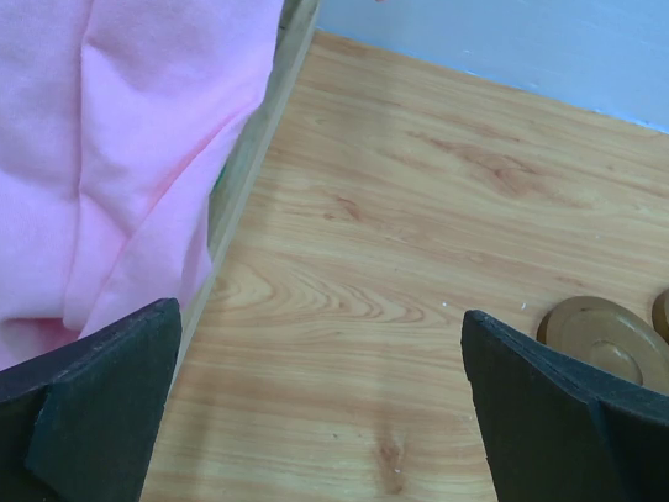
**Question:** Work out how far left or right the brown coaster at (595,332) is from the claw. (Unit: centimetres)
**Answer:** Compared with the fingertips, the brown coaster at (595,332) sits off to the side by 19.3 centimetres right.

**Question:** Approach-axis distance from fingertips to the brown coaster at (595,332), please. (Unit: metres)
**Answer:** The along-axis distance from the fingertips to the brown coaster at (595,332) works out to 0.100 metres.

